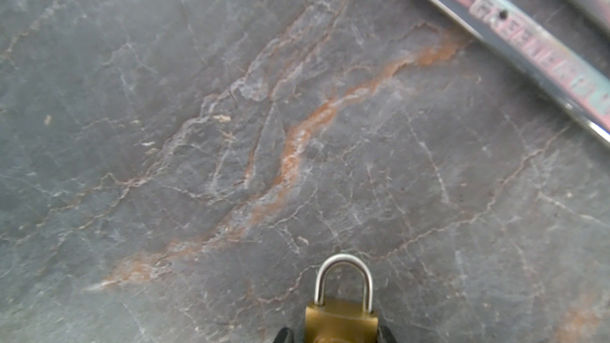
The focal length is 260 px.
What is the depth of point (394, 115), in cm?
9.1
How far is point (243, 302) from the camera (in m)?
0.102
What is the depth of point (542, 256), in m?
0.090
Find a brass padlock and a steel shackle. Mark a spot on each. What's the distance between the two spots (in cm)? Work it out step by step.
Brass padlock: at (341, 322), depth ≈ 9.0 cm
Steel shackle: at (341, 258), depth ≈ 9.7 cm
Offset in the image plane ≈ 1.9 cm
Depth offset = 9.7 - 9.0 = 0.7 cm
Distance = sqrt(offset in the image plane^2 + depth offset^2) = sqrt(1.9^2 + 0.7^2) = 2.0 cm
